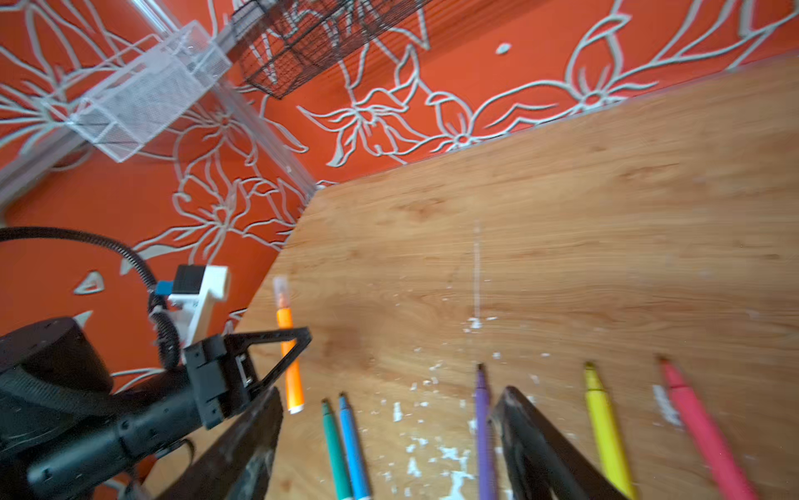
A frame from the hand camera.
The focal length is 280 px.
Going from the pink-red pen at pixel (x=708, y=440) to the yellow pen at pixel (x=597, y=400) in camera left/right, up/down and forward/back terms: 47mm left, 4mm up and 43mm forward.
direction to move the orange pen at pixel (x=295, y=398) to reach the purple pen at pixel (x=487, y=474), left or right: right
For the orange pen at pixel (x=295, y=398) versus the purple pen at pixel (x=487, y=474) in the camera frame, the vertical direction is up.
